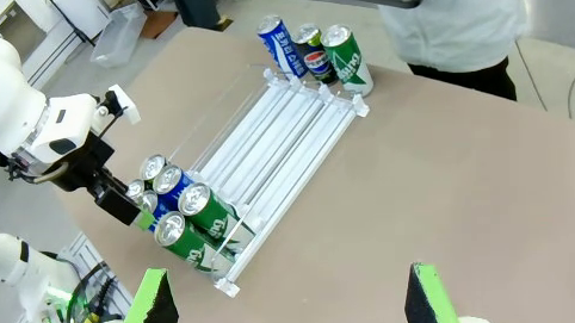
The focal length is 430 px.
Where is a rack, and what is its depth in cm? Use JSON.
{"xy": [288, 122], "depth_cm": 78.4}
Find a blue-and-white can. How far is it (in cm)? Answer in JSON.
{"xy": [273, 33], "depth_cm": 77.2}
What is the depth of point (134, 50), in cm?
332.5
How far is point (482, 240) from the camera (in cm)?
52.2
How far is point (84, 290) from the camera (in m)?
0.94
